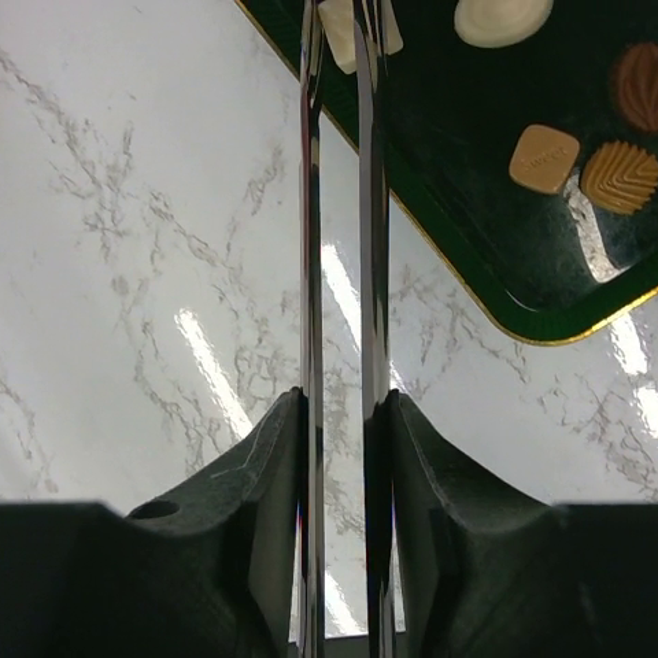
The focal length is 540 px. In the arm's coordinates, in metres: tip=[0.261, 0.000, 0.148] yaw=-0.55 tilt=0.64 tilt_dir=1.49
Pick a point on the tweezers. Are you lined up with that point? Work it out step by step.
Tweezers: pixel (372, 34)
Going straight down, the gripper lands at: (433, 292)
Offset right in the image ≈ -0.006 m
Offset up in the image ≈ 0.102 m
Image right, in the arm's axes = (cos(yaw), sin(yaw)) = (cos(-0.55), sin(-0.55)) = (0.853, -0.523)
Image up, in the arm's axes = (-sin(yaw), cos(yaw)) = (0.523, 0.853)
Move = offset right · image right + offset up · image up = -0.006 · (0.853, -0.523) + 0.102 · (0.523, 0.853) = (0.048, 0.090) m
Target = tip + move = (0.261, 0.000) + (0.048, 0.090) = (0.309, 0.090) m
Distance to move = √(0.048² + 0.090²) = 0.102 m
Lined up (within 0.02 m)? 0.102 ≥ 0.02, so no
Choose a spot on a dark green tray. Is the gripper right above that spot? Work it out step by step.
Dark green tray: pixel (551, 266)
Going straight down, the gripper lands at: (433, 292)
Offset right in the image ≈ 0.056 m
Offset up in the image ≈ 0.016 m
Image right, in the arm's axes = (cos(yaw), sin(yaw)) = (cos(-0.55), sin(-0.55)) = (0.853, -0.523)
Image up, in the arm's axes = (-sin(yaw), cos(yaw)) = (0.523, 0.853)
Move = offset right · image right + offset up · image up = 0.056 · (0.853, -0.523) + 0.016 · (0.523, 0.853) = (0.056, -0.016) m
Target = tip + move = (0.261, 0.000) + (0.056, -0.016) = (0.317, -0.016) m
Distance to move = √(0.056² + (-0.016)²) = 0.058 m
Lined up (within 0.02 m)? 0.058 ≥ 0.02, so no
